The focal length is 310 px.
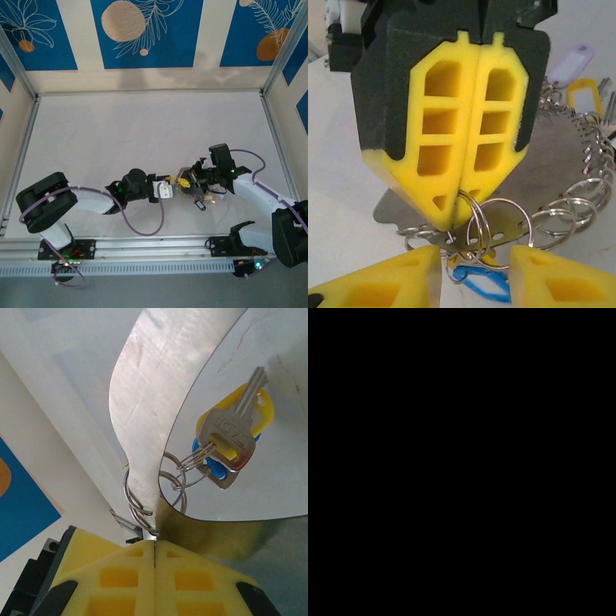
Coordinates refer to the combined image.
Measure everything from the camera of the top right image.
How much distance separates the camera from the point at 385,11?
3.54 inches

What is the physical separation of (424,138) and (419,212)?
29mm

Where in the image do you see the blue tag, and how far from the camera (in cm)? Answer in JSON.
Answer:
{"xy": [482, 283], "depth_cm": 19.0}

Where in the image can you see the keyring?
(556,155)

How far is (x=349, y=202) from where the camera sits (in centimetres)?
31.0

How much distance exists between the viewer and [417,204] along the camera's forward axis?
97 mm

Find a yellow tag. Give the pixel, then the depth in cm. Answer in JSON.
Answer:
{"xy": [583, 92], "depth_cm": 22.8}

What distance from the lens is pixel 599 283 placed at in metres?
0.066

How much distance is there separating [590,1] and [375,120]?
11.12 inches

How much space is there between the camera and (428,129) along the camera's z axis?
0.311 ft

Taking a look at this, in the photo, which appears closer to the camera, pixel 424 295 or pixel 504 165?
pixel 424 295

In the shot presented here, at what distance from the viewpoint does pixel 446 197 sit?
0.100 metres

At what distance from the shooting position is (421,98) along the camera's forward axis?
8.3 centimetres

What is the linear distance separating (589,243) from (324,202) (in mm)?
273

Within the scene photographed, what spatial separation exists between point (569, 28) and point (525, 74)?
0.224m

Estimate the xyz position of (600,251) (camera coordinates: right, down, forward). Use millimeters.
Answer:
(75, 53, 164)

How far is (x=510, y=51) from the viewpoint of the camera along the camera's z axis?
8.9 centimetres

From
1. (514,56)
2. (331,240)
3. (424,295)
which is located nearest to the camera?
(424,295)

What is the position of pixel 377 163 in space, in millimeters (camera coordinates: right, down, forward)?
(-25, 3, 93)

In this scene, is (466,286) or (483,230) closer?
(483,230)
